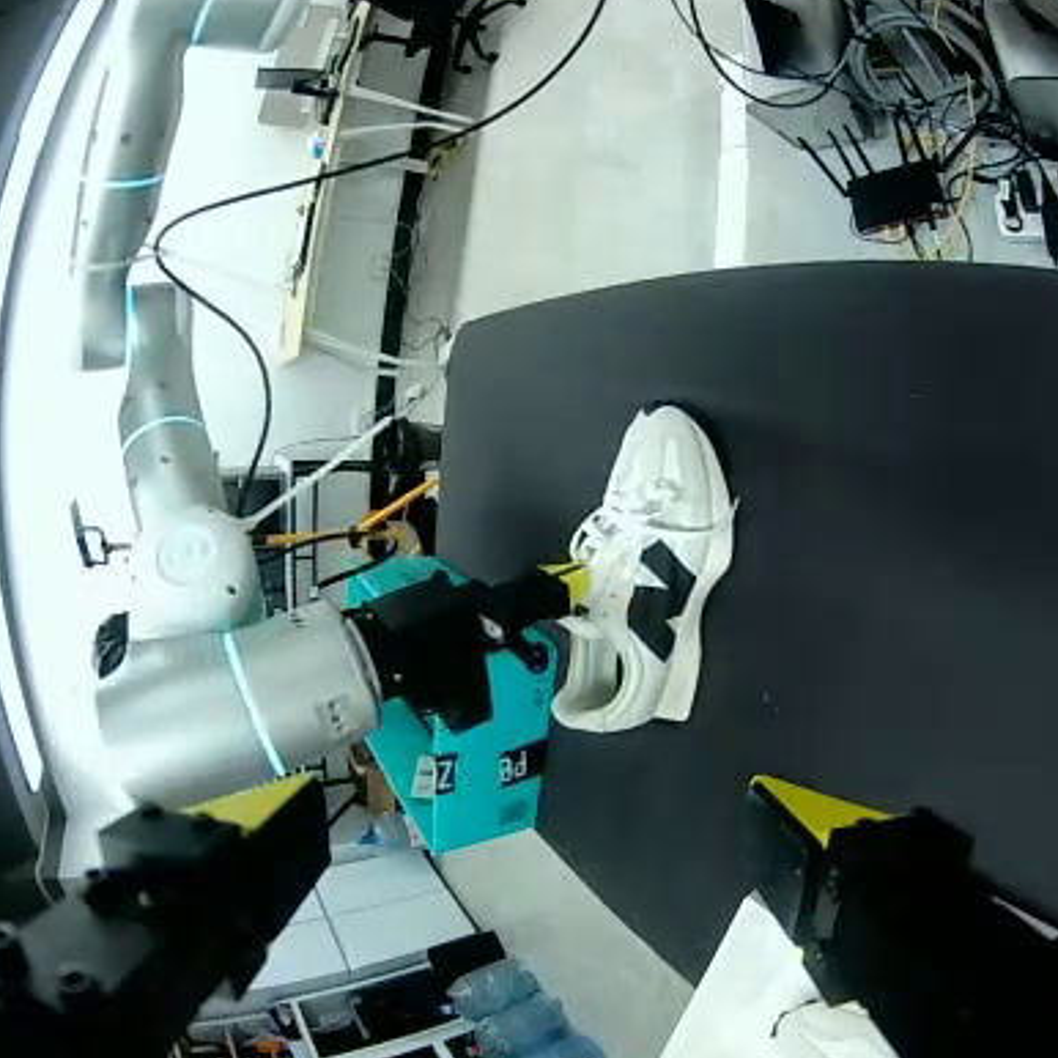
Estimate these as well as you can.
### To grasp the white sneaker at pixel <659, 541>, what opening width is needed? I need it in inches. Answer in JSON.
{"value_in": 4.7}

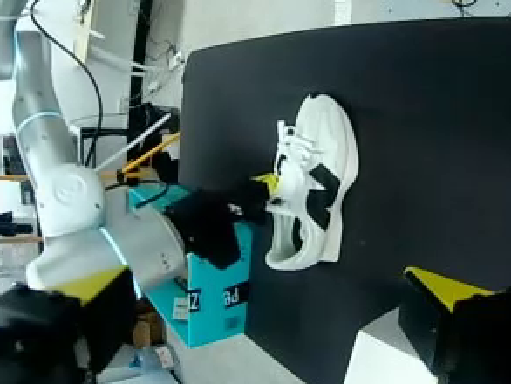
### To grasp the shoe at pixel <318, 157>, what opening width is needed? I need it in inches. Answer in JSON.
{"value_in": 4.3}

